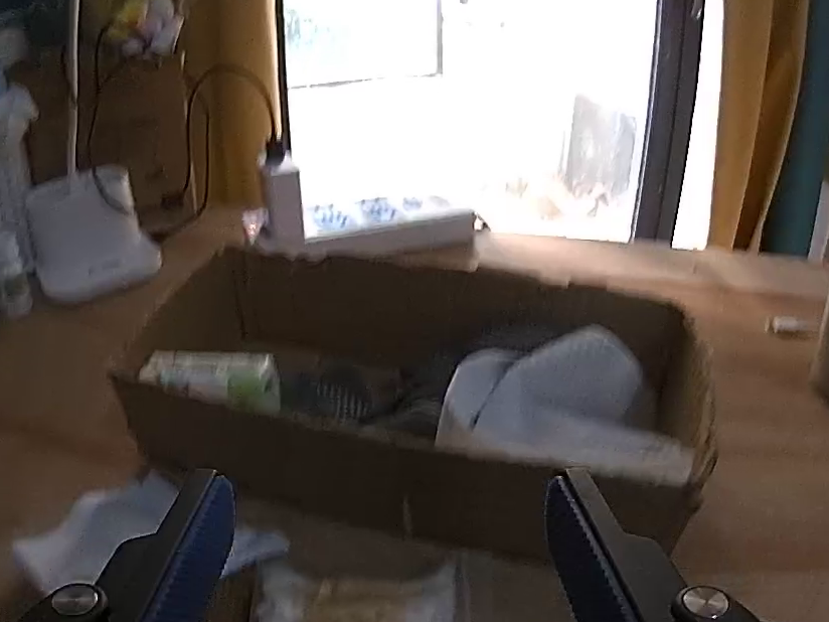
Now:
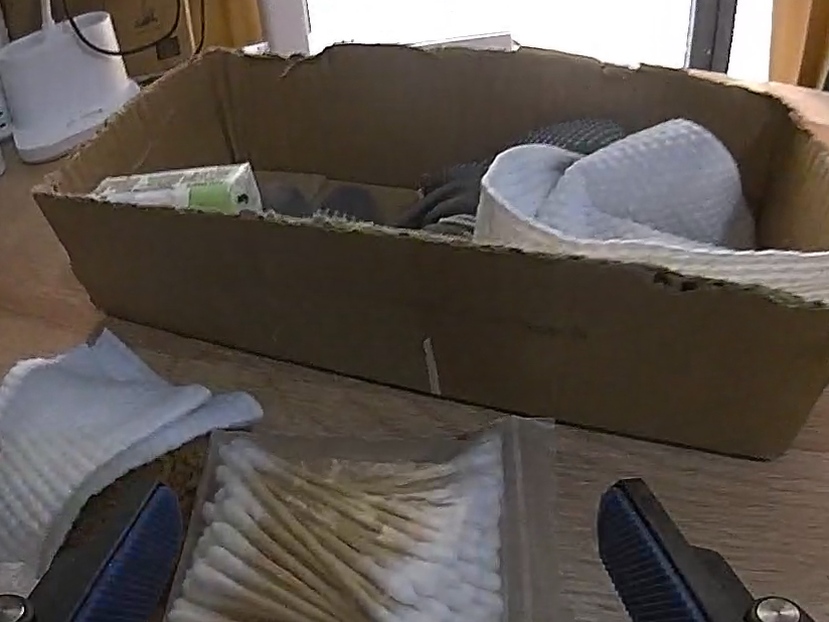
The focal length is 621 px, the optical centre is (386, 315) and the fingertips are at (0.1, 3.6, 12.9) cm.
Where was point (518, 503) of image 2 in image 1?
[466, 611]
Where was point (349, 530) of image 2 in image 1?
out of view
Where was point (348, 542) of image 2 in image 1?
out of view
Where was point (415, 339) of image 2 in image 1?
[395, 498]
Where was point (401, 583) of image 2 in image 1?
out of view
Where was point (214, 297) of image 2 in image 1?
[249, 462]
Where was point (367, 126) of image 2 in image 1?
[357, 320]
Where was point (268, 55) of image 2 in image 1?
[276, 255]
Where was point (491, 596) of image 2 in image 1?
out of view
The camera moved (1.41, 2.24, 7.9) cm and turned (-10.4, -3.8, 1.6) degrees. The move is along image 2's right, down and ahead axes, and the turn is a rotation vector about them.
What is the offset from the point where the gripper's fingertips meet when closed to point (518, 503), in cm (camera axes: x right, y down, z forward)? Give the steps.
Same point in image 1: (466, 611)
Lens distortion: too large to triangulate
Depth ≈ 13.6 cm
Right of the camera ≈ 3.0 cm
Down from the camera ≈ 4.3 cm
Offset = (right, down, depth) − fingertips = (3.0, 4.3, 13.6) − (0.1, 3.6, 12.9) = (2.9, 0.7, 0.7) cm
Would closing now pinch that exact spot? maybe
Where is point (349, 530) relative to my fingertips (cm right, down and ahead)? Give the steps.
Same point in image 1: out of view, so can't triangulate
Depth ≈ 12.9 cm
Right of the camera ≈ -0.8 cm
Down from the camera ≈ 4.7 cm
Offset = (right, down, depth) − fingertips = (-0.8, 4.7, 12.9) − (0.1, 3.6, 12.9) = (-0.9, 1.1, 0.0) cm
Would closing now pinch that exact spot? yes
